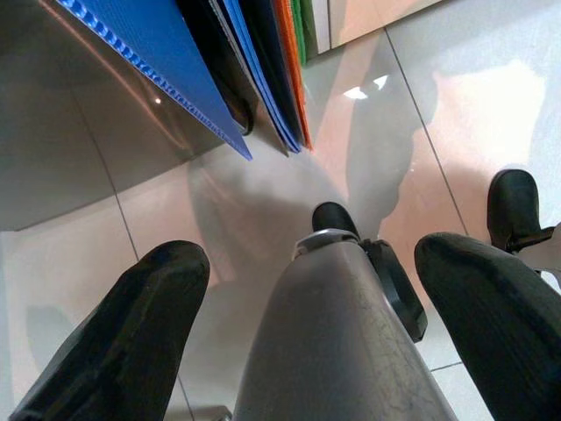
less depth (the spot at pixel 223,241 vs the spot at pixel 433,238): The spot at pixel 433,238.
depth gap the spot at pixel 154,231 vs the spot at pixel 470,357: 561 mm.
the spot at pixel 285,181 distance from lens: 605 mm.
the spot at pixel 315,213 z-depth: 599 mm.
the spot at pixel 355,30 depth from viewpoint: 528 mm.
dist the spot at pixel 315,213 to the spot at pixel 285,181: 73 mm.
